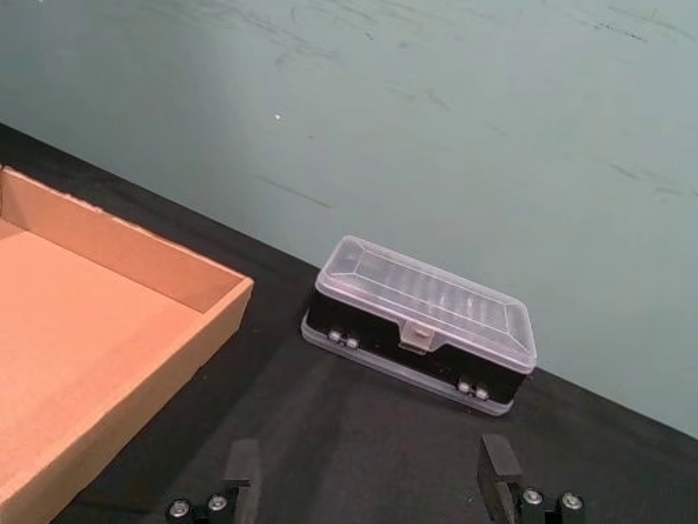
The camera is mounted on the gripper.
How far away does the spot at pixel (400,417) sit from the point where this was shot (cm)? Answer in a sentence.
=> The depth of the spot at pixel (400,417) is 34.1 cm.
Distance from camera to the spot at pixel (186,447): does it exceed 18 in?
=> no
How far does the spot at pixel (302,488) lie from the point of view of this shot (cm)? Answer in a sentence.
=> The spot at pixel (302,488) sits 26.7 cm from the camera.
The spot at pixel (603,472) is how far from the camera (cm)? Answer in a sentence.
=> From where the picture was taken, the spot at pixel (603,472) is about 36.5 cm away.
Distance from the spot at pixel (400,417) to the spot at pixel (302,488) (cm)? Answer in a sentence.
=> distance from the spot at pixel (302,488) to the spot at pixel (400,417) is roughly 9.4 cm
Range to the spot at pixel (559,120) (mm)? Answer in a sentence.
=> The depth of the spot at pixel (559,120) is 621 mm.
